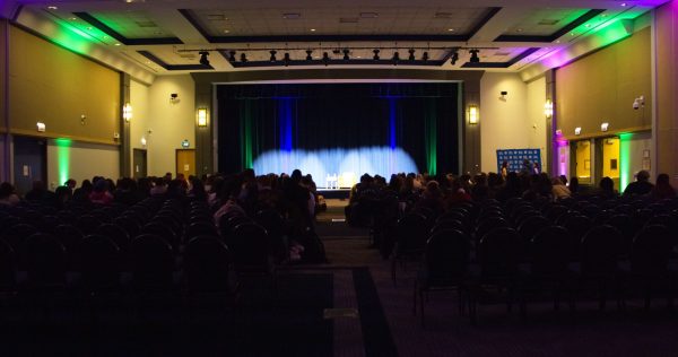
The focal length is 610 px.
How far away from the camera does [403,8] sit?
53.0 feet

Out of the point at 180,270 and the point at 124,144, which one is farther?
the point at 124,144

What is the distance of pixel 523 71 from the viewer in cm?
2481

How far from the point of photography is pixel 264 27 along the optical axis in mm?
18375

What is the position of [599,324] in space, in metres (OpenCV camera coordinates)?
(2.40, 1.35, 5.62)

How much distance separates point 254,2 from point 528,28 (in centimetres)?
873

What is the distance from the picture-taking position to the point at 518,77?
25.4m

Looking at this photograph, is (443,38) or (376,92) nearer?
(443,38)

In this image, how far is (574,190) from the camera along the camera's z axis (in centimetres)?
1391

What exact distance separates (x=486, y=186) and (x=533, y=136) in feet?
46.2

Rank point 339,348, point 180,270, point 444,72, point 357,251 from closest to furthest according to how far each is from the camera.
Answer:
1. point 339,348
2. point 180,270
3. point 357,251
4. point 444,72

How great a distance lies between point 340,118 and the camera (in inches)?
1117

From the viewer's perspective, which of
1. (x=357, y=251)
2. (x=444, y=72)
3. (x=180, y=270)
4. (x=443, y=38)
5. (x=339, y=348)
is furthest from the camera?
(x=444, y=72)

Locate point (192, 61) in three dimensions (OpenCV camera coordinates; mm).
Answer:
(-5595, -4472, 23359)

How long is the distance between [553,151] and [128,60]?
15.8 metres

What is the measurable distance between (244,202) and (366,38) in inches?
427

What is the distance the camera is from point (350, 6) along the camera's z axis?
1545 centimetres

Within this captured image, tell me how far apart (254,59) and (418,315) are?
18.4 m

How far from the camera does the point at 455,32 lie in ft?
63.5

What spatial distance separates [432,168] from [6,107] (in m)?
17.5

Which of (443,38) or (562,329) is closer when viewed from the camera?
(562,329)

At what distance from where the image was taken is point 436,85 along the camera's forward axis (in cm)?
2622

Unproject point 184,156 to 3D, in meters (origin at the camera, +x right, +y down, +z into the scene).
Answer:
(-6.45, -0.92, 25.53)
